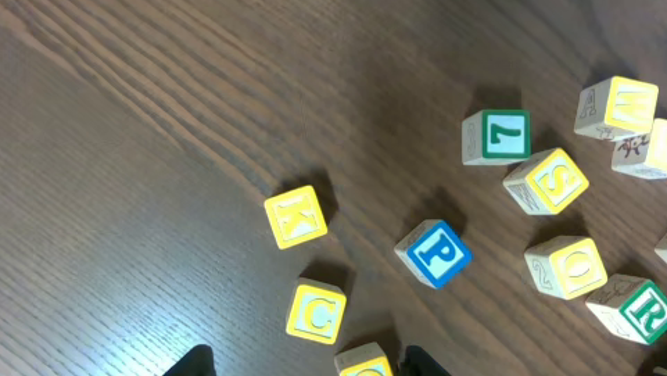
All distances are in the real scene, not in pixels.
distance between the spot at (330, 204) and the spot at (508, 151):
11 centimetres
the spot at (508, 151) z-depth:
28 centimetres
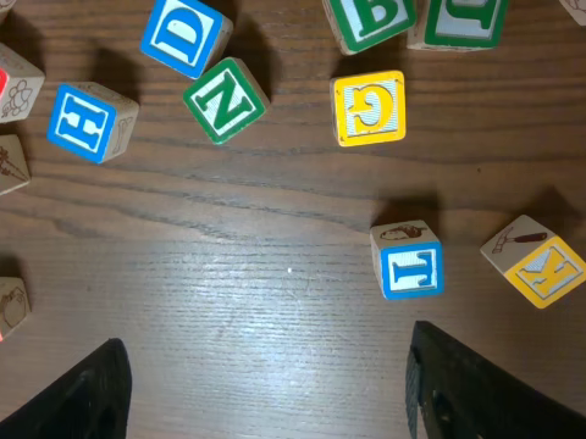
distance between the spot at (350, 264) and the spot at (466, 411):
17 centimetres
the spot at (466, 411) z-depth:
7 centimetres
